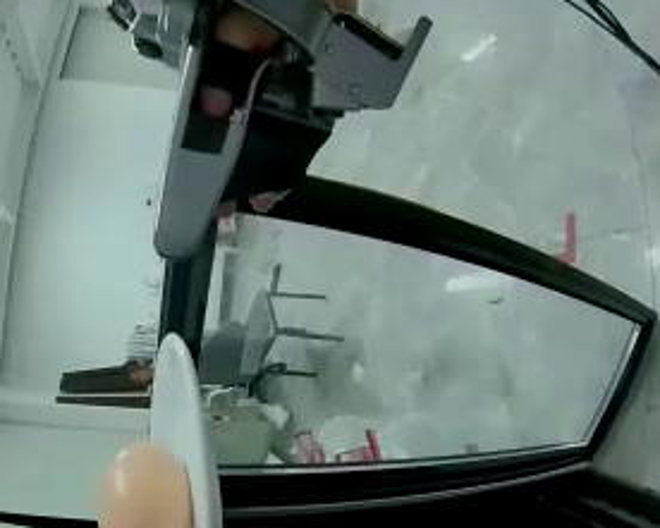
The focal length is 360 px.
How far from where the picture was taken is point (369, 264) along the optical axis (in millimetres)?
2074

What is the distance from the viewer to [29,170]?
3.736m

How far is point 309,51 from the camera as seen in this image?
0.174m

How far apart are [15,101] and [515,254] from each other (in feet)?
18.284

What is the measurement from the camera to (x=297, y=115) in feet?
0.711

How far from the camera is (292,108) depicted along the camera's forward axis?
8.24 inches

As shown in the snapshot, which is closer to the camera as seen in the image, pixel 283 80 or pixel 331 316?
pixel 283 80

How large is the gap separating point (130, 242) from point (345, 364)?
3.443 meters

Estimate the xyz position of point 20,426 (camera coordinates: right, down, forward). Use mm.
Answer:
(-2704, 1361, 2186)

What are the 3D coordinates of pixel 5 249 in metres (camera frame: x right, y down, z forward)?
(-3.756, -0.401, 3.247)

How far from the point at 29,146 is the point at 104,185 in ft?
3.981

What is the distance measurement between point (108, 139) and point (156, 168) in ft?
2.634

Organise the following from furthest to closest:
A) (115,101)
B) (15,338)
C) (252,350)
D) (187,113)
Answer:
1. (115,101)
2. (15,338)
3. (252,350)
4. (187,113)

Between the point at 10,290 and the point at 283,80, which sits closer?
the point at 283,80

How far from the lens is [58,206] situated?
12.503ft

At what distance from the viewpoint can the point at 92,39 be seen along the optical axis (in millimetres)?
4678

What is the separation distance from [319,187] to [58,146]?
5.289 meters

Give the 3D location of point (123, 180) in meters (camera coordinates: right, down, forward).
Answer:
(-2.606, -1.229, 4.297)

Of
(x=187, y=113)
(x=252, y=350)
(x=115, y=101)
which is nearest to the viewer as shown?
(x=187, y=113)

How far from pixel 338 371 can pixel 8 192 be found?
446.4cm

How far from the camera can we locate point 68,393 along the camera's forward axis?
2.713 meters

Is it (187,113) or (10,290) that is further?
(10,290)

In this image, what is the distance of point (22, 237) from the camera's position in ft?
11.468
